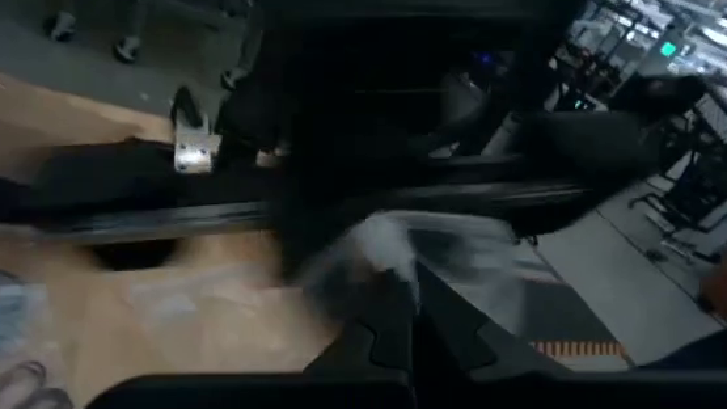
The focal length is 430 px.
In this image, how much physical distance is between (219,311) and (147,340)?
0.260ft

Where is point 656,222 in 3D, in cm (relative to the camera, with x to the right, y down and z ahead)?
(310.1, 18.9, 440.3)

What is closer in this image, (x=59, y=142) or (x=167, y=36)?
(x=59, y=142)

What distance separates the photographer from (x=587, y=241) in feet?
10.996

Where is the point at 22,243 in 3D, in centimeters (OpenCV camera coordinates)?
(-34.4, 3.9, 42.7)

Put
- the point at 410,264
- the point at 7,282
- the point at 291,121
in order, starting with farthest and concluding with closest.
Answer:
the point at 7,282, the point at 291,121, the point at 410,264

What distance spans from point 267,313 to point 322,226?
406mm

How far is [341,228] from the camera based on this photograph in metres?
0.116

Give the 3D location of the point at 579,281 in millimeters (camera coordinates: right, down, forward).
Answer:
(1393, 495, 2698)

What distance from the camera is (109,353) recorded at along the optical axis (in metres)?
0.381

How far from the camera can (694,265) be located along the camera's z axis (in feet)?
13.115

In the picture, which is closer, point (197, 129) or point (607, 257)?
point (197, 129)

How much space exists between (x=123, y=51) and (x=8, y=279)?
2.347 meters

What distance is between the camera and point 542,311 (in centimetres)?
217.9

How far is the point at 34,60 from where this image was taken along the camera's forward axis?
1.984m

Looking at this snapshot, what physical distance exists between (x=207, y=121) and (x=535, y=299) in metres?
2.017

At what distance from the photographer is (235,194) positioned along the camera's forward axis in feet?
0.411

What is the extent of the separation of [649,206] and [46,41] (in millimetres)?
5502

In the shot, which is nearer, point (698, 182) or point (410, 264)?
point (410, 264)

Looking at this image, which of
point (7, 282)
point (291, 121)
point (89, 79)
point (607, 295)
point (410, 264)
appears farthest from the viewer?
point (607, 295)

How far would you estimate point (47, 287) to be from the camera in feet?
1.321

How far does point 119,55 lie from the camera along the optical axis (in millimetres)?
2332

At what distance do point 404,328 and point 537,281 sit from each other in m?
2.590
